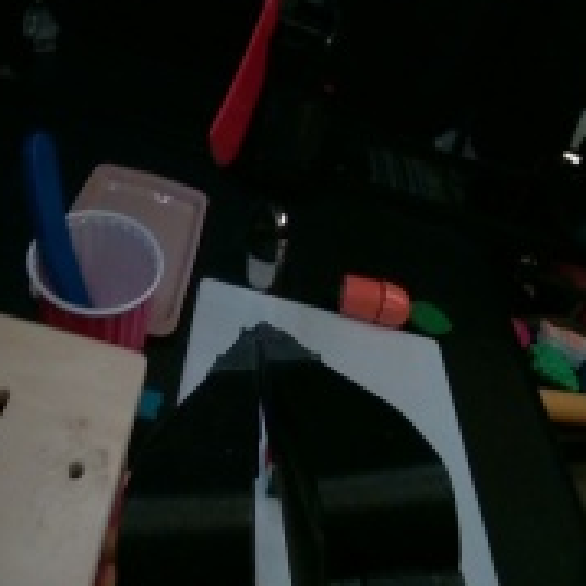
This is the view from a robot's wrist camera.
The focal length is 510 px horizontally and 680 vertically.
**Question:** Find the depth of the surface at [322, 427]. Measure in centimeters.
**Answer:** 9.3 cm.

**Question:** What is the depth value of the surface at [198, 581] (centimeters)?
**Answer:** 6.9 cm.

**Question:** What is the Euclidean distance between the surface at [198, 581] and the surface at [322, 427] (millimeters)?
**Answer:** 32 mm.

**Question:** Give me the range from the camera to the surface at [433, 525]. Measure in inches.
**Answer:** 2.9 in.

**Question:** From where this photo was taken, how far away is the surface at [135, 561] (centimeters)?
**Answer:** 6.9 cm.

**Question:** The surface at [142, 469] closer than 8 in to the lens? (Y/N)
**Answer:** Y.

